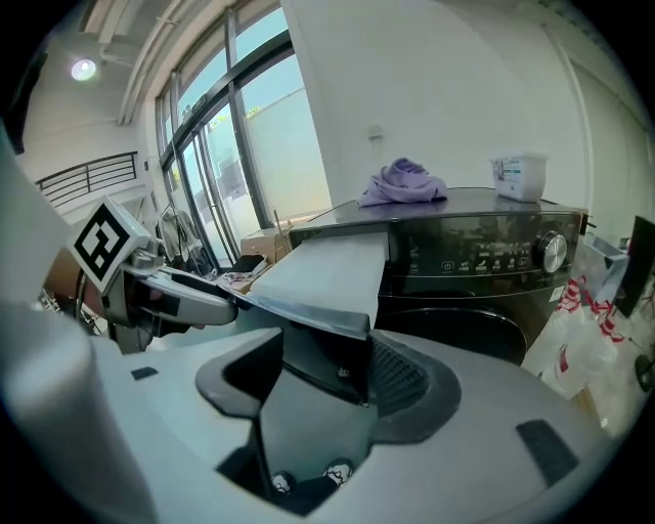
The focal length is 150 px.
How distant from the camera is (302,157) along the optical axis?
120.7 centimetres

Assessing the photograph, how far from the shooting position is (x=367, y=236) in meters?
0.254

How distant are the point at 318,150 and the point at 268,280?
131.6 cm

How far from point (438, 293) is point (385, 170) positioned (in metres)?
0.297

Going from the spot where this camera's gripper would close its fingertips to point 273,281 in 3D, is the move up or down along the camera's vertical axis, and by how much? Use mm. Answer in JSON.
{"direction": "up", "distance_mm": 22}

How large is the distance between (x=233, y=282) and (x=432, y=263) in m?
1.167

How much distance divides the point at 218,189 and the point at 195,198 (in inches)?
27.21

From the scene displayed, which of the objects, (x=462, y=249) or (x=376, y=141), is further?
(x=376, y=141)

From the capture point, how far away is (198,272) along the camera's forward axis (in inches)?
85.47

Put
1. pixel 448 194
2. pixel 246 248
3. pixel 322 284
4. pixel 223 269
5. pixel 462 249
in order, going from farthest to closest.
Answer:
pixel 223 269 → pixel 246 248 → pixel 448 194 → pixel 462 249 → pixel 322 284

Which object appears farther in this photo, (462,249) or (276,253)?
(276,253)

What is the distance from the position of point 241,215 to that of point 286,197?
775 millimetres

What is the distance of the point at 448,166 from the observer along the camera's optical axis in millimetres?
701

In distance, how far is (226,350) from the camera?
5.5cm

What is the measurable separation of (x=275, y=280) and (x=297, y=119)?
1535 mm

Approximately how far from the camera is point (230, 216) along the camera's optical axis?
1847mm

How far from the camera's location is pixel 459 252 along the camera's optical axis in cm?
18.0

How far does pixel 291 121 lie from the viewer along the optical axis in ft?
3.600

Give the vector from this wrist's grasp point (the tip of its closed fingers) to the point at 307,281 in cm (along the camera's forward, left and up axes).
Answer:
(5.1, 1.5, 2.6)

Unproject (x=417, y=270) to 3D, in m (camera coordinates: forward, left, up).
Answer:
(0.218, -0.136, -0.023)

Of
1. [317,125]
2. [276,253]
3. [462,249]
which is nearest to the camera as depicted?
[462,249]

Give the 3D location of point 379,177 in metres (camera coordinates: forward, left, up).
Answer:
(0.353, -0.127, 0.197)

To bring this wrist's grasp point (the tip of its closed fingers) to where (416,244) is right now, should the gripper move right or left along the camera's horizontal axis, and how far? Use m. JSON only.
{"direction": "right", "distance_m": 0.134}

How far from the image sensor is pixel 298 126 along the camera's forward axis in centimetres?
109.7

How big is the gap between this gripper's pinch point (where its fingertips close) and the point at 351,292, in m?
0.046

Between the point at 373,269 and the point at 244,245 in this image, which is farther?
the point at 244,245

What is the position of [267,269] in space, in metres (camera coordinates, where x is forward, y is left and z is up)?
(1.093, 0.453, -0.101)
